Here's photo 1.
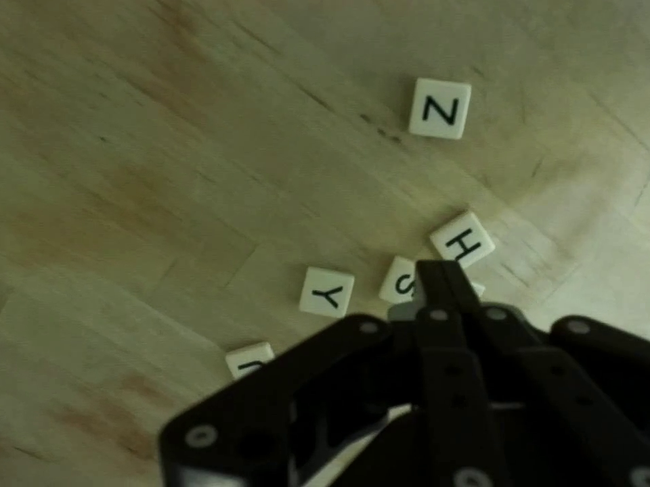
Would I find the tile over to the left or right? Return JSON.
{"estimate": "right"}
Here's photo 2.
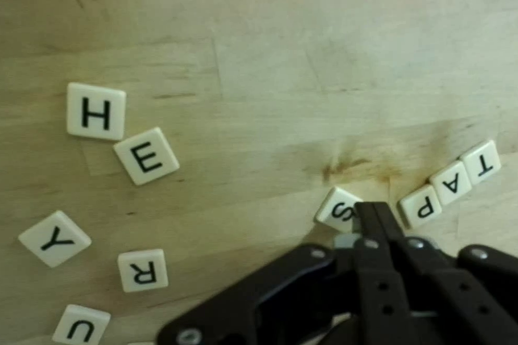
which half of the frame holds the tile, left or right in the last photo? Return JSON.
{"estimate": "left"}
